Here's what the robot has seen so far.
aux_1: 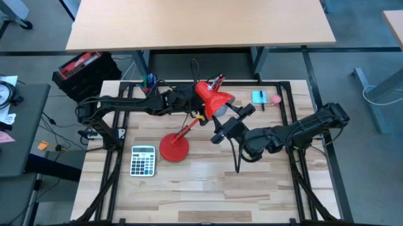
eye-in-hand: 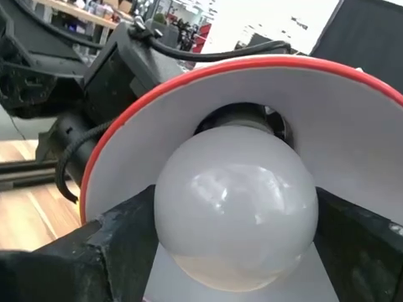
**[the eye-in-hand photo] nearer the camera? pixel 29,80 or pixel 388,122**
pixel 388,122

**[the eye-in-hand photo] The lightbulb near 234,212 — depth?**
about 8.1 cm

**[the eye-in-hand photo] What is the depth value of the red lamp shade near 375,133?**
about 10.1 cm

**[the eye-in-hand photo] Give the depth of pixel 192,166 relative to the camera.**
about 8.9 cm

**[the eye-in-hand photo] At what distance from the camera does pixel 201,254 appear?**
about 8.3 cm

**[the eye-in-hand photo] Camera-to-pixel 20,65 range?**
about 22.2 cm

